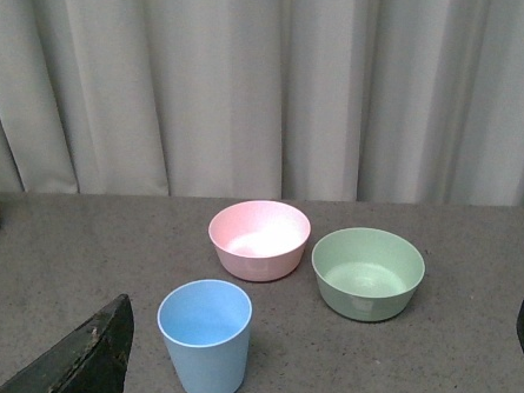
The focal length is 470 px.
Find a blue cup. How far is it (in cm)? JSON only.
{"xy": [204, 314], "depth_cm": 42.6}
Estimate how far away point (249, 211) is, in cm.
61.2
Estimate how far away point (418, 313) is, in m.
0.497
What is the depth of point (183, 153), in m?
0.694
